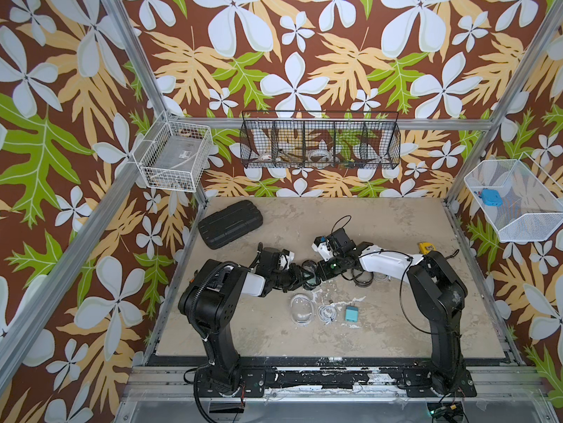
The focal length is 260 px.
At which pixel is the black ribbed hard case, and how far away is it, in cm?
(244, 216), 109.8 cm
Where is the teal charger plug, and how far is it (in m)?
(352, 313), 0.873 m
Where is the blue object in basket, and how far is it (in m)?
(489, 197), 0.872 m
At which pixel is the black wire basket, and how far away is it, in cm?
(306, 140), 99.8 cm
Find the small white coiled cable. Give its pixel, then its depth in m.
(328, 313), 0.891 m
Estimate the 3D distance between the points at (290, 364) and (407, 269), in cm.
51.1
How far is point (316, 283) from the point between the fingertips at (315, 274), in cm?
3.4
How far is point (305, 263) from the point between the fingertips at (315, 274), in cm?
5.5
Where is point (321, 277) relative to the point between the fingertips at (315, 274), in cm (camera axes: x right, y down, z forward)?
1.9, -0.9, -9.6
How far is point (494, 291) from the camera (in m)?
0.98
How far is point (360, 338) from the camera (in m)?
0.84
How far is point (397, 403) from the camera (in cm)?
73.0
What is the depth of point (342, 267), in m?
0.82
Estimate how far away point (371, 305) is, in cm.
90.9
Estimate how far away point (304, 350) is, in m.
0.82
